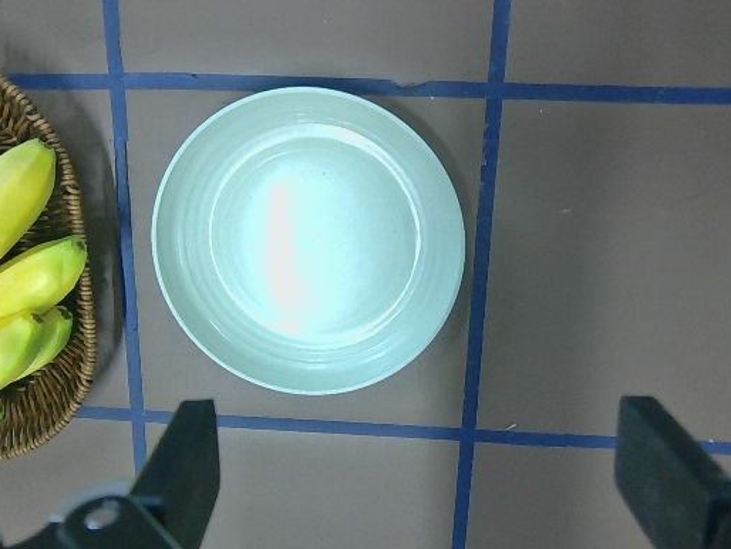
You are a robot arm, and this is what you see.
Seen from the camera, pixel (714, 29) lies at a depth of 38.6 centimetres.
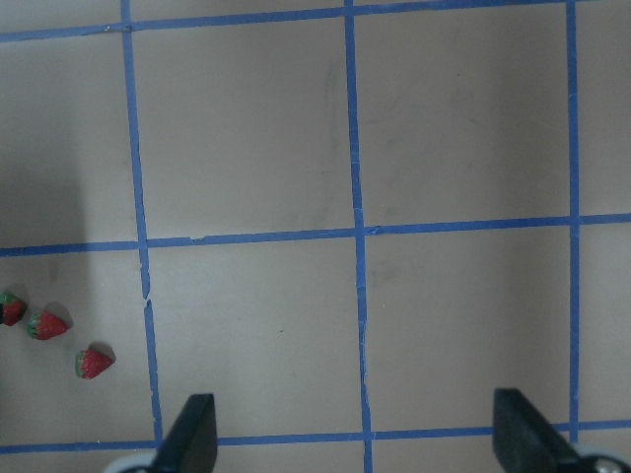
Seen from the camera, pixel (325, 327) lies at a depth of 52.4 centimetres.
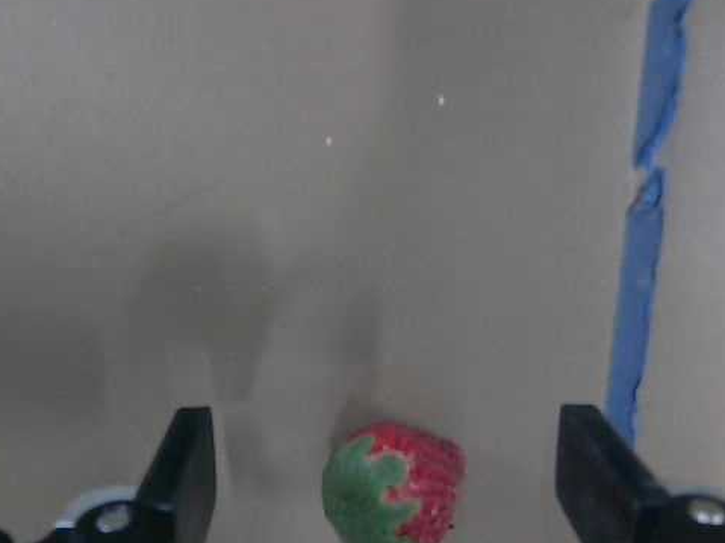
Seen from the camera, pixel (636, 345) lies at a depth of 18.3 centimetres.
